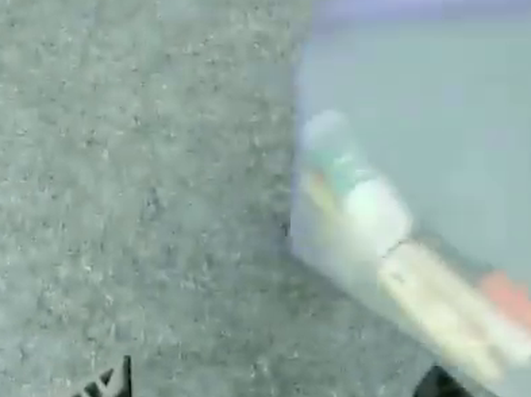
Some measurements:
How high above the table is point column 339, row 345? It's 0.0 centimetres up.
